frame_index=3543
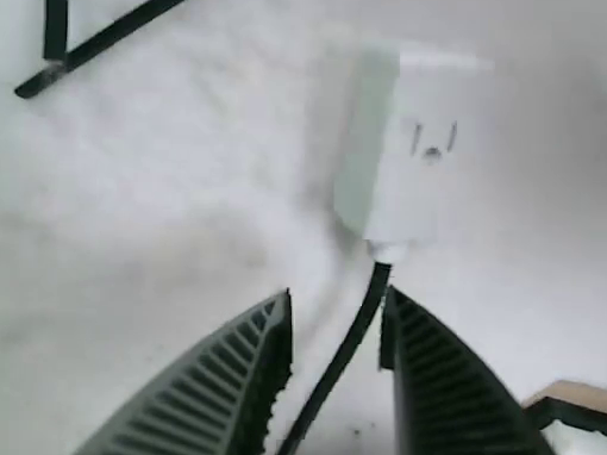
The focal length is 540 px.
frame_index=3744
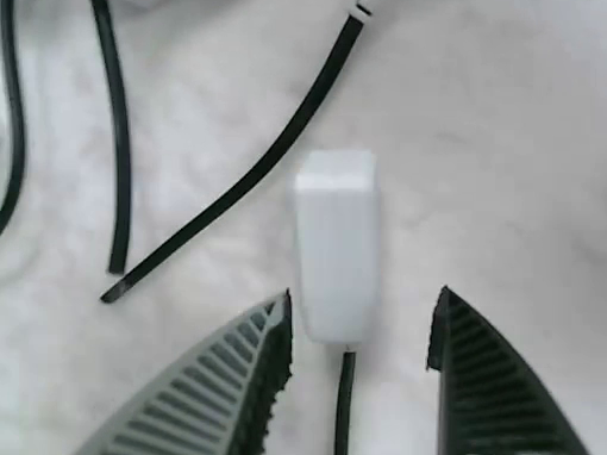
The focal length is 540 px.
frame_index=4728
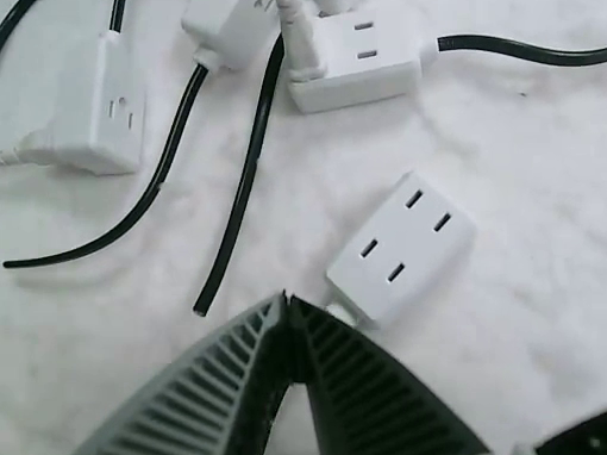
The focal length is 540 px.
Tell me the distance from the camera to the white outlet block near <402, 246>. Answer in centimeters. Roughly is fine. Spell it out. seventeen centimetres
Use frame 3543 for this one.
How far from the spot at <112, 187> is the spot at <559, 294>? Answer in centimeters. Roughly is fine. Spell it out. fourteen centimetres
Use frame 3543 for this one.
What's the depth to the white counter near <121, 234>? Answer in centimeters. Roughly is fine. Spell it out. seventeen centimetres
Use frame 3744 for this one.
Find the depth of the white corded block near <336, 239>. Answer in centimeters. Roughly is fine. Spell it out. fifteen centimetres
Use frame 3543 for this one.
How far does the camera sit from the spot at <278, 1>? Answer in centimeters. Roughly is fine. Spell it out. fourteen centimetres
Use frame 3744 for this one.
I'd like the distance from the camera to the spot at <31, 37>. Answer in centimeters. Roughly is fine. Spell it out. nineteen centimetres
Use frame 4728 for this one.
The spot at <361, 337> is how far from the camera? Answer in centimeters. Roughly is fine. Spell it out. eleven centimetres
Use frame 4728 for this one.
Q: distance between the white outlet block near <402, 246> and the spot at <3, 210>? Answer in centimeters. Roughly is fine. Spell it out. eighteen centimetres
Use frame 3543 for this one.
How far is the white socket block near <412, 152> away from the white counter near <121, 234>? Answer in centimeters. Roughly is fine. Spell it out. nine centimetres
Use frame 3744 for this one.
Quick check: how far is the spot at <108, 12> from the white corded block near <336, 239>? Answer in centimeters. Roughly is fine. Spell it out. eleven centimetres
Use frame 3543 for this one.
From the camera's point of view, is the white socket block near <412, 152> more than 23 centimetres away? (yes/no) no
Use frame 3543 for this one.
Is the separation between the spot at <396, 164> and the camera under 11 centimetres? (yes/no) no
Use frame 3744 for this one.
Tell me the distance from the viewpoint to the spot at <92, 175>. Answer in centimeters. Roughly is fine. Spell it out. nineteen centimetres
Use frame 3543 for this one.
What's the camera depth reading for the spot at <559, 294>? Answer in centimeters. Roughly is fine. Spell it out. seventeen centimetres
